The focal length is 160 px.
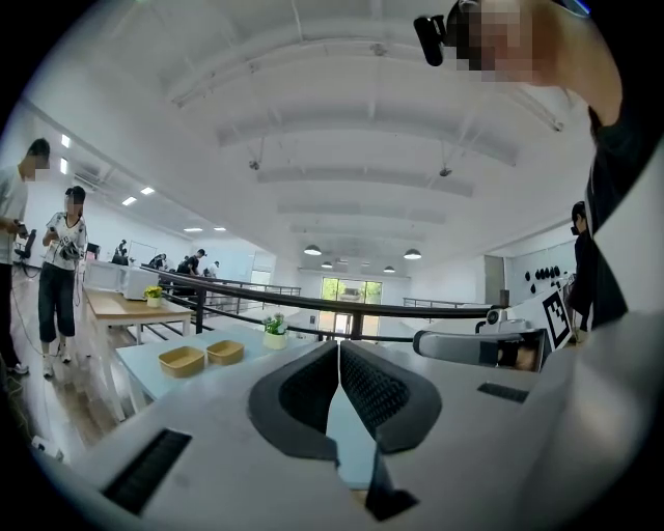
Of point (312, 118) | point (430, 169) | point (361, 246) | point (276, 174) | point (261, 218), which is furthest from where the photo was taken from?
point (361, 246)

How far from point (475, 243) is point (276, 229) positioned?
6.047m

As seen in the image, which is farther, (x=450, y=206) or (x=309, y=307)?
(x=450, y=206)

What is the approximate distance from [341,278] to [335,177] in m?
4.420

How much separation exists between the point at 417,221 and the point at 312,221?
11.048 feet

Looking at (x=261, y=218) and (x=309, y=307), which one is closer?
(x=309, y=307)

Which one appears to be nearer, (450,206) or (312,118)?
(312,118)

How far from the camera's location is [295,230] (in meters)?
5.553

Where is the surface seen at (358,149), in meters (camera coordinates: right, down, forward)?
(0.430, -2.182, 2.594)

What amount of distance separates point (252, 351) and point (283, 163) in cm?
363.4

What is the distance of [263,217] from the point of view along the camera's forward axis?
4199 millimetres

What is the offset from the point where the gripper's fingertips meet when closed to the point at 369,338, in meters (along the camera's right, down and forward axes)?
(0.227, 0.466, 0.905)

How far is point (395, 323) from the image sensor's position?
600.6cm

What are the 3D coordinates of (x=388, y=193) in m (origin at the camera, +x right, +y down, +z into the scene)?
(1.348, -1.812, 3.713)

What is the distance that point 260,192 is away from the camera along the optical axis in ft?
12.584

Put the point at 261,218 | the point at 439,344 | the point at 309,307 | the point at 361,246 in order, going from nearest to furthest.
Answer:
1. the point at 439,344
2. the point at 309,307
3. the point at 261,218
4. the point at 361,246

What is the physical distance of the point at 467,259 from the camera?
3709mm

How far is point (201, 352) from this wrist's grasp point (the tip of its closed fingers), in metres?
0.666

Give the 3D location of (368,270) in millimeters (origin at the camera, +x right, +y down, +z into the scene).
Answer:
(1450, 274, 6805)

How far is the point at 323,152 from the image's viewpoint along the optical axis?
2.733 meters

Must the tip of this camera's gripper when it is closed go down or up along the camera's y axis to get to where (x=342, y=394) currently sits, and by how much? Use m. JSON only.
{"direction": "down", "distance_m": 0.379}

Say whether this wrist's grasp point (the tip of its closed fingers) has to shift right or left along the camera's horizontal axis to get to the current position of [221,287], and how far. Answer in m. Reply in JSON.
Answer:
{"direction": "left", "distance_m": 0.974}

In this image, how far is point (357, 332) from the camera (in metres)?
1.012

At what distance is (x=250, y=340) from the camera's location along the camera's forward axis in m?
0.760

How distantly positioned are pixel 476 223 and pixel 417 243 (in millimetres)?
2356

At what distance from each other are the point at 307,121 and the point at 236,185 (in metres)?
2.094

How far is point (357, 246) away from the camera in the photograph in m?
6.281
